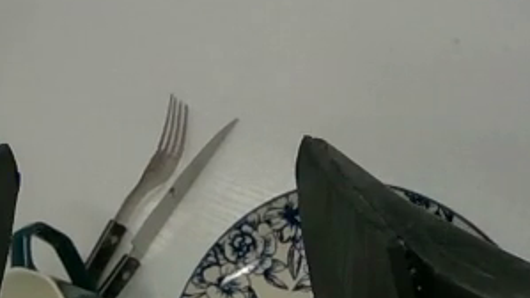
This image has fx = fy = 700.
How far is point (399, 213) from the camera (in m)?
0.100
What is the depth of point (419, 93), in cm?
42.6
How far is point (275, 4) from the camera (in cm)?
51.1
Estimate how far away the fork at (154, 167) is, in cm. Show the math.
Actual size ~ 13.8 cm
Endpoints: (98, 278), (187, 104)
Size in pixels = sqrt((187 - 98)**2 + (278 - 104)**2) = 195 px
Depth = focal length * actual size / size in pixels = 700 * 13.8 / 195 = 49.5 cm
